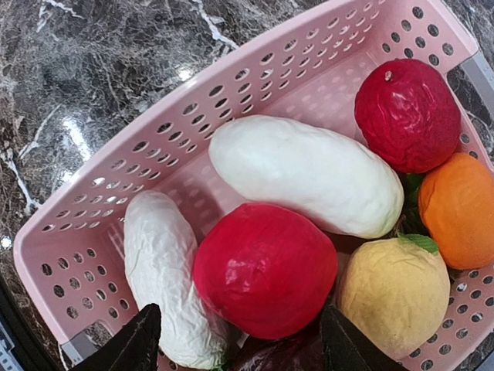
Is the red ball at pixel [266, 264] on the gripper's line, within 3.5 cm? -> Yes
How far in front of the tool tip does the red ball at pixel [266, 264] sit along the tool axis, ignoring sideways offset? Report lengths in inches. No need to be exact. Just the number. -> 1
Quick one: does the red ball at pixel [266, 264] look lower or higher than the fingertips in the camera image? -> Higher
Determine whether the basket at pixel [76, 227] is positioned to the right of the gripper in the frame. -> No
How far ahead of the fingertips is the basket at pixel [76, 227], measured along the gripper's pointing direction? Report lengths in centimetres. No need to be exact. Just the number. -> 6
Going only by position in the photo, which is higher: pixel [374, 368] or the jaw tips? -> The jaw tips
